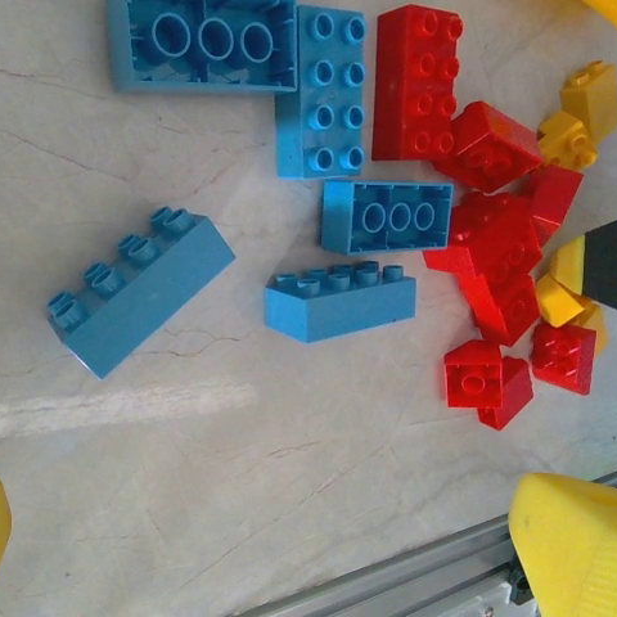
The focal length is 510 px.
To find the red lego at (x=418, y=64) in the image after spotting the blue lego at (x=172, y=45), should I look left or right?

right

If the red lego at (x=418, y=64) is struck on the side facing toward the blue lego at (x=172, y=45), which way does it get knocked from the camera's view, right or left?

right

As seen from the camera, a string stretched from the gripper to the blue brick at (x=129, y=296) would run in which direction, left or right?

left

